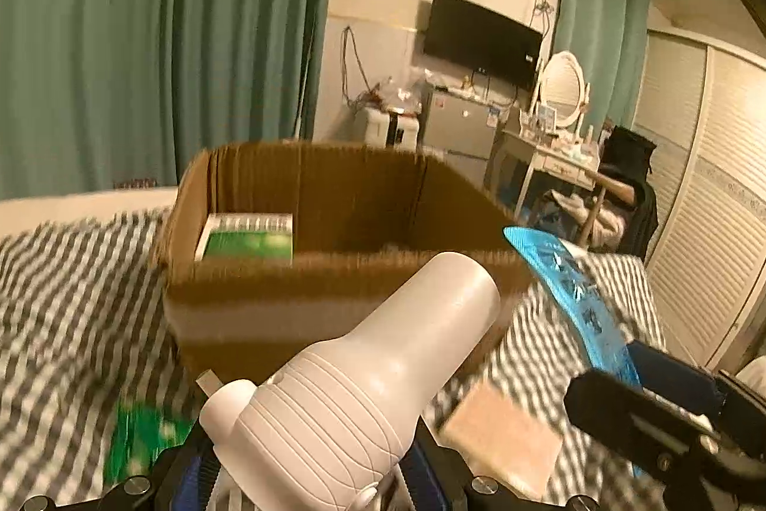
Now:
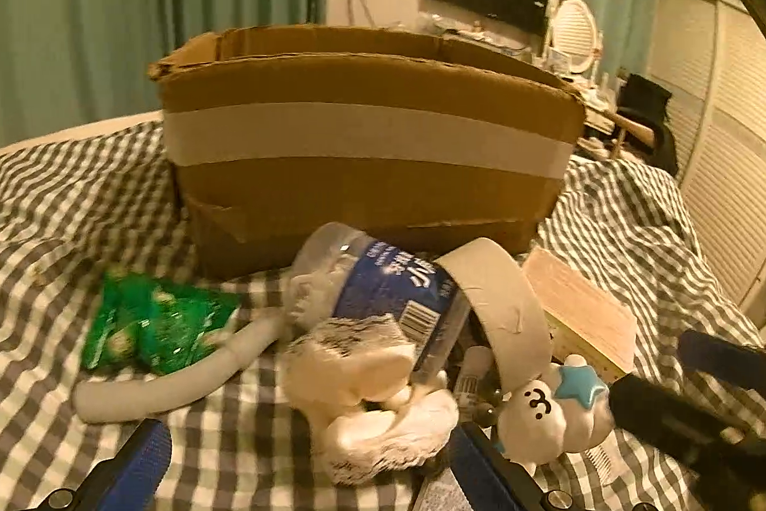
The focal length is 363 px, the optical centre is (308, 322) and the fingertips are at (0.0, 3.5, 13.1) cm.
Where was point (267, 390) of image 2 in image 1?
[248, 508]
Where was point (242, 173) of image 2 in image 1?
[227, 353]
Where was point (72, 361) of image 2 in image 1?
[97, 477]
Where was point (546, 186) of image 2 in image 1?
[493, 331]
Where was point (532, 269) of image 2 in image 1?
[470, 407]
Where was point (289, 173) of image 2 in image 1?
[266, 352]
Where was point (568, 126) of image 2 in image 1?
[517, 281]
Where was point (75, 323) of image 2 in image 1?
[94, 442]
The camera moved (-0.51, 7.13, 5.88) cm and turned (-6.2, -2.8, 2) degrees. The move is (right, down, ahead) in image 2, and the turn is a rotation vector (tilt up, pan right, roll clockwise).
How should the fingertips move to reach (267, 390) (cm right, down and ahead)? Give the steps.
Same point in image 1: (248, 508)
Lens distortion: too large to triangulate
Depth ~ 18.2 cm
Right of the camera = (x - centre x) * depth / focal length = (267 - 308) * 18.2 / 363 = -2.1 cm
Down from the camera = (y - centre y) * depth / focal length = (390 - 322) * 18.2 / 363 = 3.4 cm
Offset = (right, down, depth) - fingertips = (-2.1, 3.4, 18.2) - (0.0, 3.5, 13.1) = (-2.1, -0.1, 5.1) cm
Between the fingers? no
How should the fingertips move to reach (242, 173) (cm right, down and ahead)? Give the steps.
Same point in image 1: (227, 353)
Lens distortion: too large to triangulate
Depth ~ 17.3 cm
Right of the camera ~ -3.4 cm
Down from the camera ~ -7.6 cm
Offset = (right, down, depth) - fingertips = (-3.4, -7.6, 17.3) - (0.0, 3.5, 13.1) = (-3.4, -11.1, 4.2) cm
Between the fingers? no
